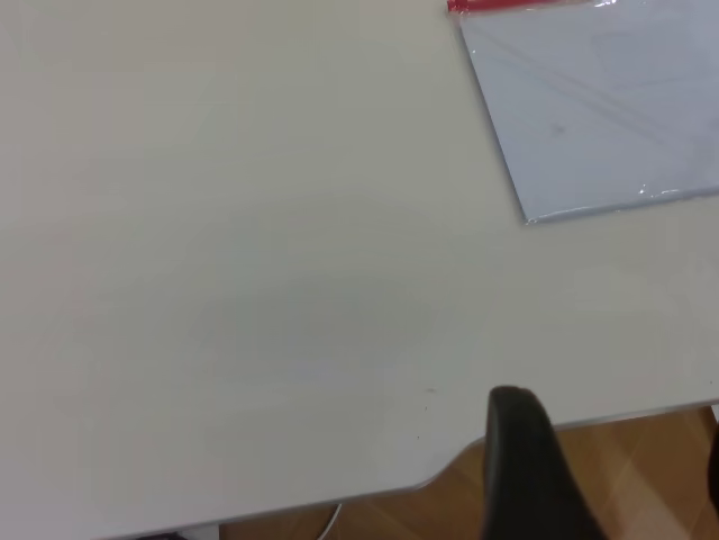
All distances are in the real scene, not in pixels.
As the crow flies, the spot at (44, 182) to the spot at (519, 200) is 37.2 cm.
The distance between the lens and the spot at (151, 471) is 44.8 cm.
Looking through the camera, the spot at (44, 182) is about 54.0 cm away.
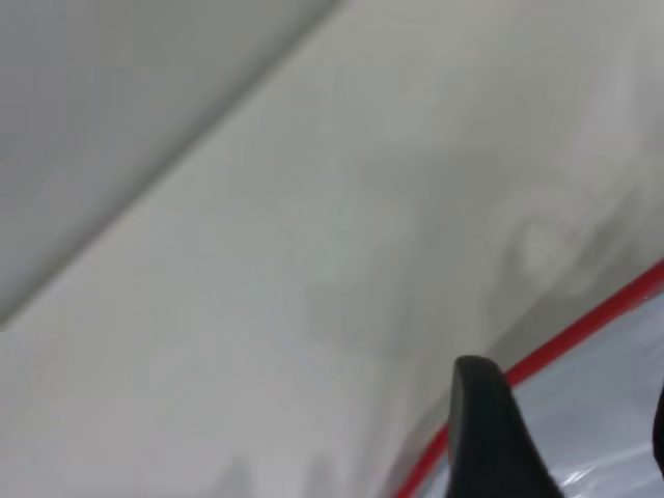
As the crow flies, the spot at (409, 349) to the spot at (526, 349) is 6.5 cm.
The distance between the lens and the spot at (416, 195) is 35.8 cm.
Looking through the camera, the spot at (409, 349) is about 33.2 cm away.
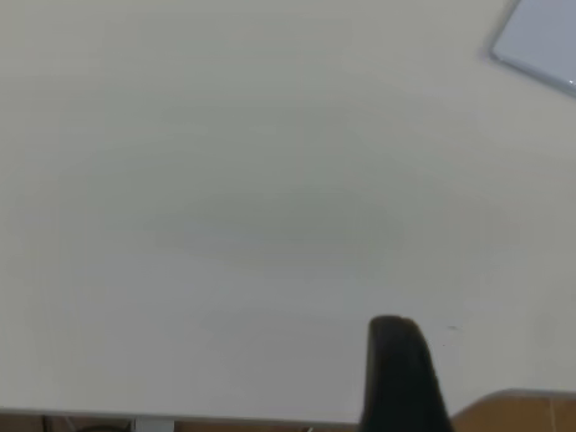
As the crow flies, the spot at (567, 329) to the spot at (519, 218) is 7.7 cm.
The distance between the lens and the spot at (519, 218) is 51.2 cm.
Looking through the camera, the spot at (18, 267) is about 48.9 cm away.
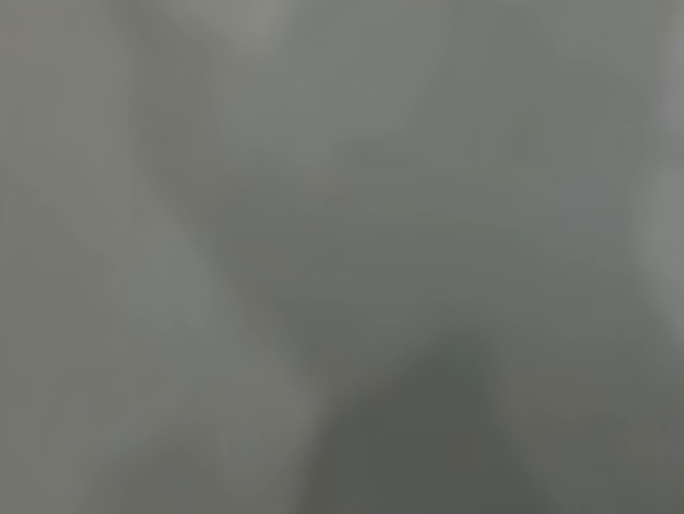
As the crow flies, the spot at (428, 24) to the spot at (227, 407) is 10.0 cm.
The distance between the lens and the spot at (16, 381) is 28.7 cm.
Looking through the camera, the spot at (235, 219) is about 31.4 cm away.
